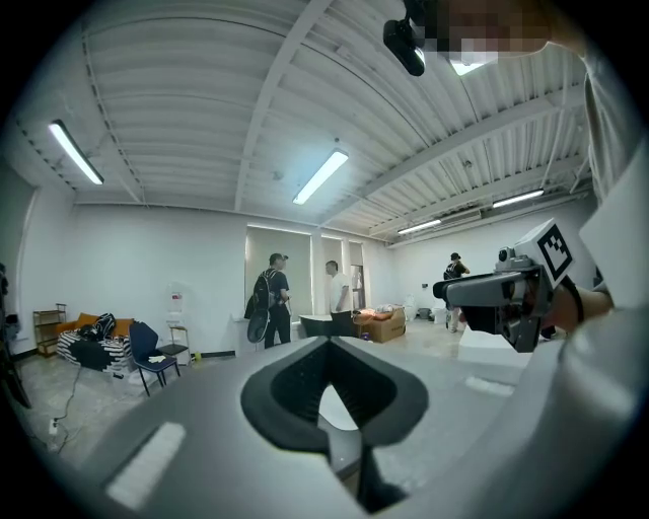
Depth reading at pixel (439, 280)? About 12.5 feet.
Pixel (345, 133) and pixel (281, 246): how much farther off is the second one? About 6.0 feet.
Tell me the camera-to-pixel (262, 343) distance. About 7.1 feet.
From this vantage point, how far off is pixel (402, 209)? About 10.3 feet.
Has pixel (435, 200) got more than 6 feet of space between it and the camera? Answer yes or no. Yes.
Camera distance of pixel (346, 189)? About 8.0 feet.
